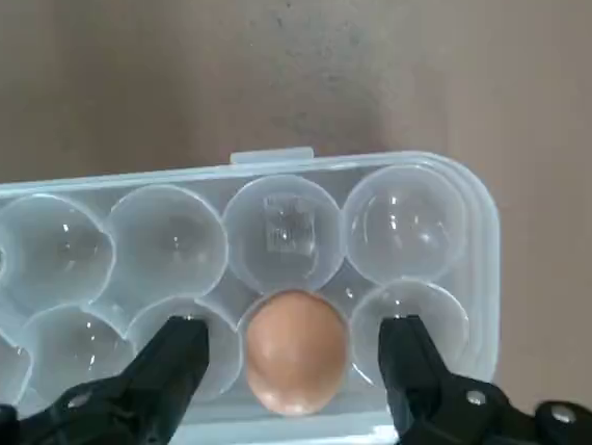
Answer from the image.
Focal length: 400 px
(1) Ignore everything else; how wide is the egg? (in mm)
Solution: 39 millimeters
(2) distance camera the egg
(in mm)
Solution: It's about 151 millimeters away.
